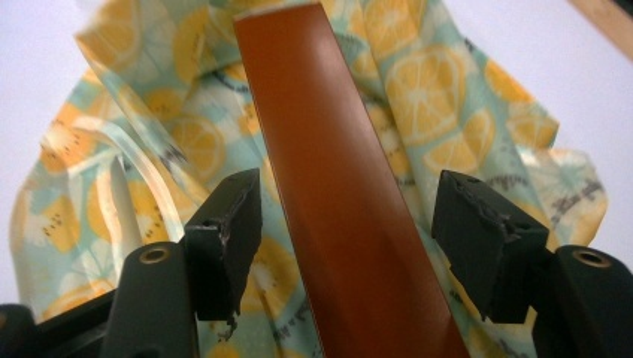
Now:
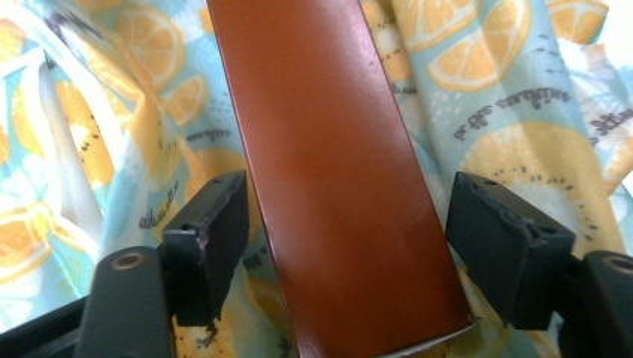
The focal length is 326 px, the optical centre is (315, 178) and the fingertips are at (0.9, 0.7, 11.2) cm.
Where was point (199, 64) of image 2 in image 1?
[237, 162]
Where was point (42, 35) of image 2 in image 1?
[124, 142]
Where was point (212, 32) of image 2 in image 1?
[248, 133]
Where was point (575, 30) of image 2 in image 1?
[536, 138]
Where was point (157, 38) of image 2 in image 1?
[203, 139]
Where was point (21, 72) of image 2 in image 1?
[96, 169]
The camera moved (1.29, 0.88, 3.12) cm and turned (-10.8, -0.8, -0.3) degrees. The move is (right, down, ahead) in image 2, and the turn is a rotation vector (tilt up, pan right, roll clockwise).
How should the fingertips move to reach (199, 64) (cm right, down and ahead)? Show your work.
In image 1: (237, 162)
Lens distortion: small
Corrected for the turn = (237, 162) rotated by (10.8, 0.8, 0.3) degrees = (240, 99)
Disparity in x = 240 - 199 = 41 px
Pixels from centre = 240 - 315 = -75 px
Depth = (focal length · move right - pixels from centre · move ahead) / disparity = (326 · 1.29 - (-75) · 3.12) / 41 = (420.54 - (-234)) / 41 = 654.54 / 41 = 16.0 cm
Right of the camera = (x - centre x) · depth / focal length = (199 - 315) · 16.0 / 326 = -5.7 cm
Down from the camera = (y - centre y) · depth / focal length = (64 - 178) · 16.0 / 326 = -5.6 cm
Offset = (right, down, depth) - fingertips = (-5.7, -5.6, 16.0) - (0.9, 0.7, 11.2) = (-6.6, -6.3, 4.8) cm
Would the fingertips close on that exact spot? no
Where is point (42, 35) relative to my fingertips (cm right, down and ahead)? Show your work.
In image 1: (124, 142)
Lens distortion: small
Corrected for the turn = (124, 142) rotated by (10.8, 0.8, 0.3) degrees = (123, 77)
Disparity in x = 123 - 42 = 81 px
Pixels from centre = 123 - 315 = -192 px
Depth = (focal length · move right - pixels from centre · move ahead) / disparity = (326 · 1.29 - (-192) · 3.12) / 81 = (420.54 - (-599.04)) / 81 = 1019.58 / 81 = 12.6 cm
Right of the camera ≈ -10.7 cm
Down from the camera ≈ -5.6 cm
Offset = (right, down, depth) - fingertips = (-10.7, -5.6, 12.6) - (0.9, 0.7, 11.2) = (-11.6, -6.3, 1.4) cm
Would the fingertips close on that exact spot? no
